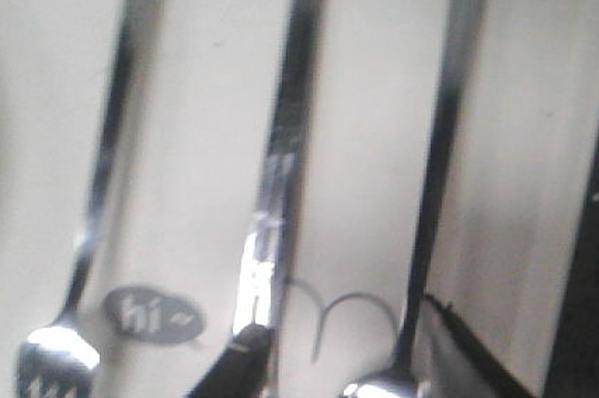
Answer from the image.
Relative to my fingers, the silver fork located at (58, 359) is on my left.
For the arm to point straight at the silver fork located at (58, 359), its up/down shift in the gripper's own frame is 2 in down.
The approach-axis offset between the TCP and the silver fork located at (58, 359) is 3 in.
